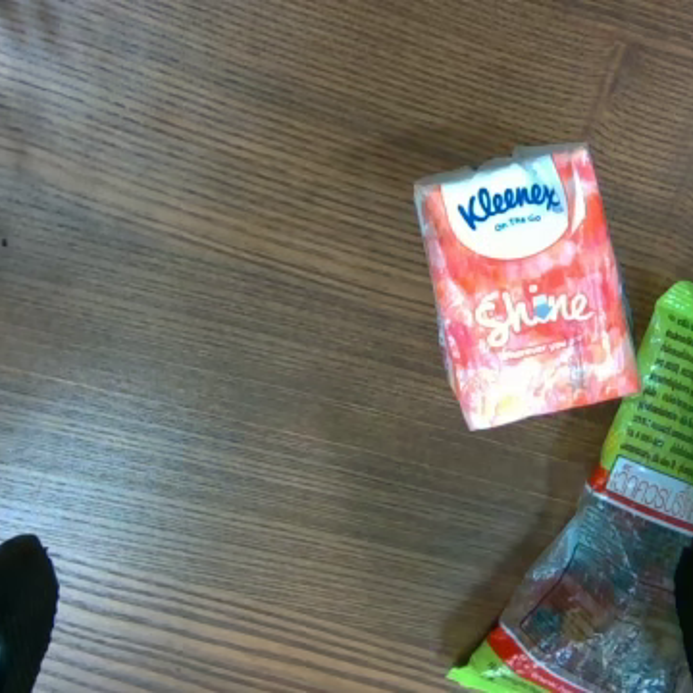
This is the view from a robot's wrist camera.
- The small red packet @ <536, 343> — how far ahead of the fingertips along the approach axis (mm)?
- 92 millimeters
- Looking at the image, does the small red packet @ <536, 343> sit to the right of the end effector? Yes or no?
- yes
